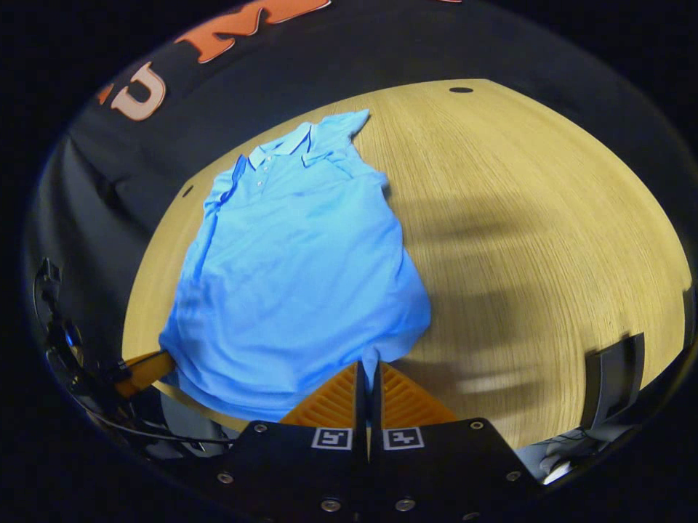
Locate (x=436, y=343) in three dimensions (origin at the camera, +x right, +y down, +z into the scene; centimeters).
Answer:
(5.8, 6.2, 13.7)

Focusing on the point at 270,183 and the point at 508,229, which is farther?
the point at 270,183

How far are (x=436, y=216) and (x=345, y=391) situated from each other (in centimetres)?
16.5

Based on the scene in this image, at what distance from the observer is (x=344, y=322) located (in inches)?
6.50

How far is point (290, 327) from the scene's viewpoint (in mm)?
181

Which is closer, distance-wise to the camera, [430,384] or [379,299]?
[430,384]

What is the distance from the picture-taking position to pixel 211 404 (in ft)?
0.52

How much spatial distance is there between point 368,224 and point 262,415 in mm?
212

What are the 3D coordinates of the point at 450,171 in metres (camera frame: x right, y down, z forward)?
(0.103, -0.107, 0.207)

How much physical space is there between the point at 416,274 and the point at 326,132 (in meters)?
0.33

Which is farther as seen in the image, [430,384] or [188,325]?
[188,325]

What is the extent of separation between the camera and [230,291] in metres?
0.23

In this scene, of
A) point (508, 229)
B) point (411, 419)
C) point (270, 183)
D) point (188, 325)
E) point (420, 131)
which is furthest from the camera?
point (270, 183)

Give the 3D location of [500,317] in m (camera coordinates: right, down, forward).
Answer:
(0.101, 0.042, 0.127)

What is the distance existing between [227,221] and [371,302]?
26.6cm

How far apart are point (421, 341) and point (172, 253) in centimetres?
48.4

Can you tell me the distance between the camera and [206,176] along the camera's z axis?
0.56 m

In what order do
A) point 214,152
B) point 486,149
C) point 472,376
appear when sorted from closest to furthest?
point 472,376, point 486,149, point 214,152

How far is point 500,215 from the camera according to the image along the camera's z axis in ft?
0.53

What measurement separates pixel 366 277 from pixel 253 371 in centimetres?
13.6

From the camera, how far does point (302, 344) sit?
6.65 inches

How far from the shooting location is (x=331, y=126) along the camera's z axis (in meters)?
0.35

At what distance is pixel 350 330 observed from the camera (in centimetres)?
16.0
